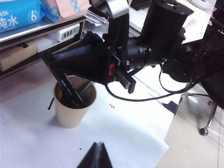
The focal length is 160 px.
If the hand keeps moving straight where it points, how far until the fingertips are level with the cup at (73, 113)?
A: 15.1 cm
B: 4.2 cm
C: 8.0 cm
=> A
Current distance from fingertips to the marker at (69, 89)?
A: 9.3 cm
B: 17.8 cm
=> B
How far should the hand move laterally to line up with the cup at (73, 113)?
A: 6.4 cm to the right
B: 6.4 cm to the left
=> B
